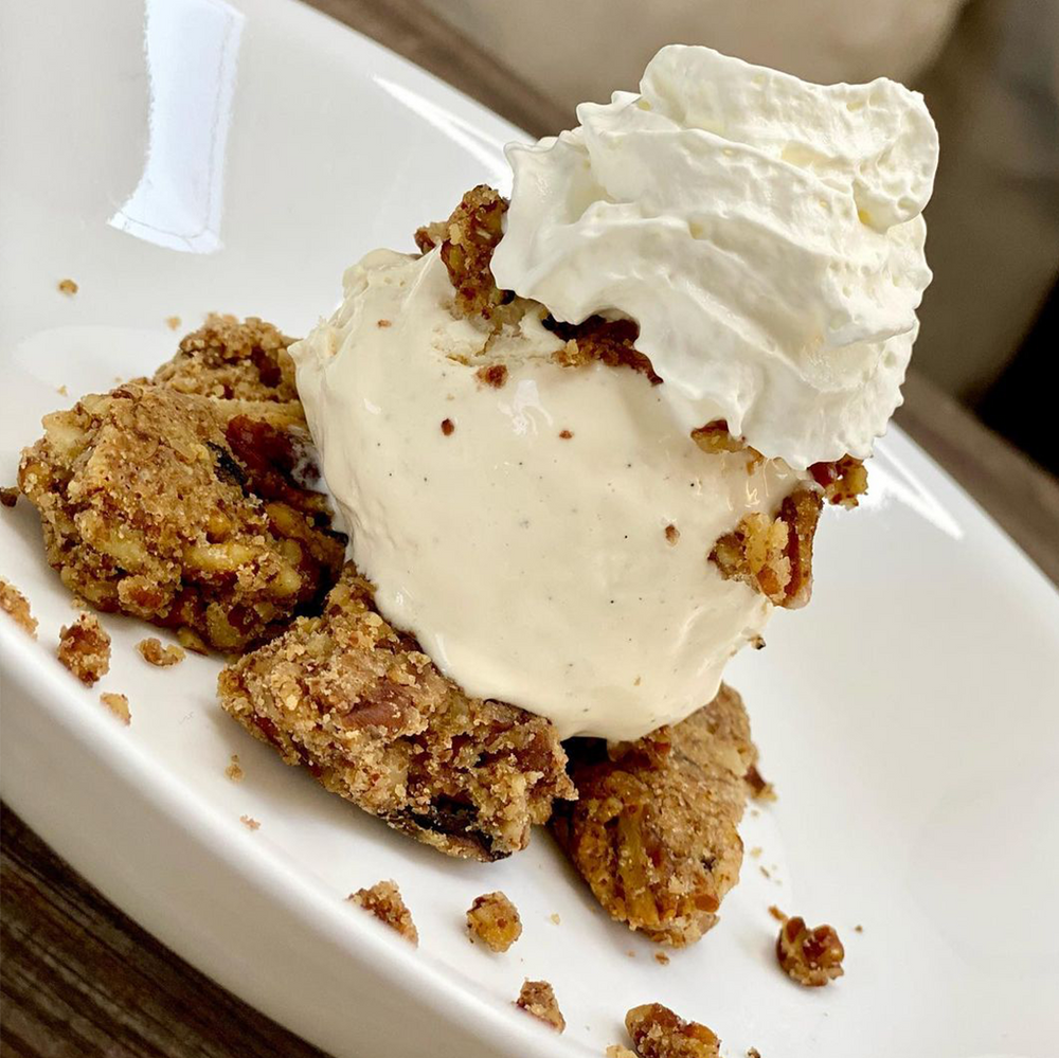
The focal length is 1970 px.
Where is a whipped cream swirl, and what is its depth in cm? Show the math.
Location: (740, 241)
Edge pixels: (512, 146), (915, 334)
Apparent span = √((915 − 512)² + (334 − 146)²) = 445 px
True span ≈ 5.6 cm
Depth = focal length × true span ÷ apparent span = 1970 × 5.6 ÷ 445 = 24.8 cm
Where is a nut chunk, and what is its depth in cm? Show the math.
Location: (397, 729)
Edge pixels: (261, 649), (546, 818)
Apparent span = √((546 − 261)² + (818 − 649)²) = 331 px
True span ≈ 4.2 cm
Depth = focal length × true span ÷ apparent span = 1970 × 4.2 ÷ 331 = 25.0 cm
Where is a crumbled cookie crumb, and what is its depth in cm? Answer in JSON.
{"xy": [85, 648], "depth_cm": 22.6}
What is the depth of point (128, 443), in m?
0.250
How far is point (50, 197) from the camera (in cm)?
31.1
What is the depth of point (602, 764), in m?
0.281
